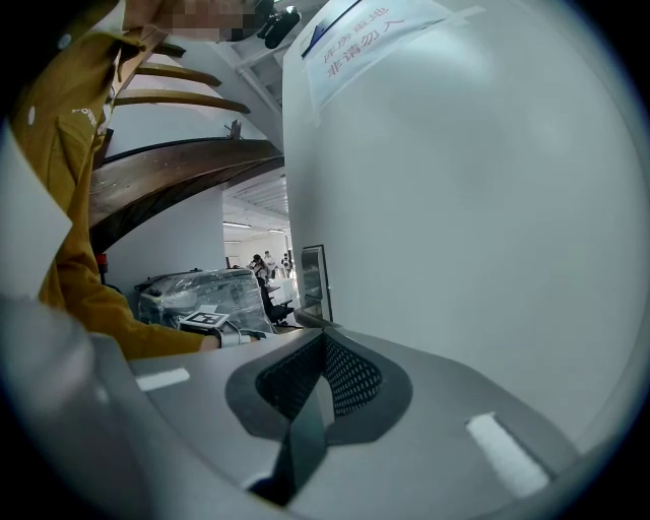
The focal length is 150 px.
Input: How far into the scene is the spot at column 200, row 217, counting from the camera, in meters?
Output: 1.816 m
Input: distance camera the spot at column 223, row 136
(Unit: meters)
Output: 2.139 m
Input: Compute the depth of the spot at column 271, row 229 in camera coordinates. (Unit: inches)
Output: 167.9 in
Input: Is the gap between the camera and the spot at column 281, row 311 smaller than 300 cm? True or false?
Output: true
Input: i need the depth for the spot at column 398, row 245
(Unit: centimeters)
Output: 17.2 cm
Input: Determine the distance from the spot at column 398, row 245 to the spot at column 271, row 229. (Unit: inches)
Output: 176.8 in
